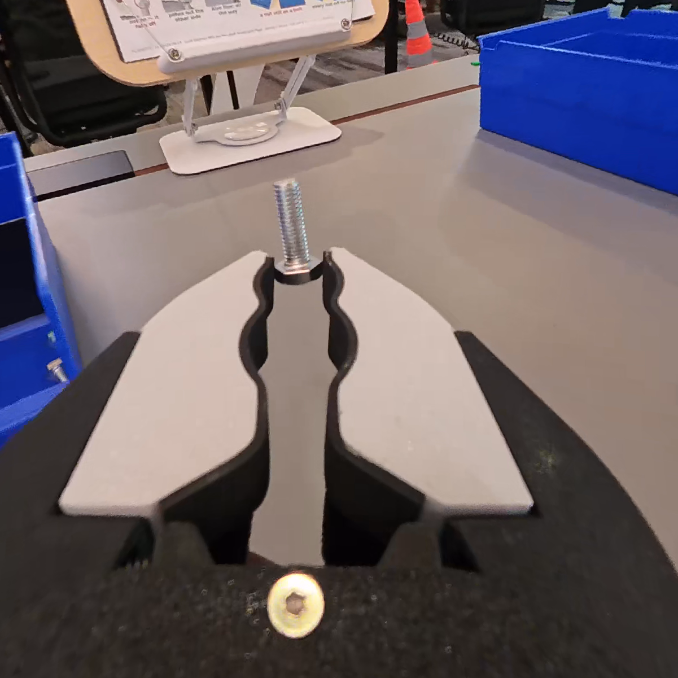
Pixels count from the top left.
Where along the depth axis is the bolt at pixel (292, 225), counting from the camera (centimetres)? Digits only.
12.6
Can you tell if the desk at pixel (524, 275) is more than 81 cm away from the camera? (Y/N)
N
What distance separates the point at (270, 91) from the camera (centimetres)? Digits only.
331.1
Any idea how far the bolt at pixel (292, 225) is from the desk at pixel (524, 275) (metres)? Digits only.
0.260
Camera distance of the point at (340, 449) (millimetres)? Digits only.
73
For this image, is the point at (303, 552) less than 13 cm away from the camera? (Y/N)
N
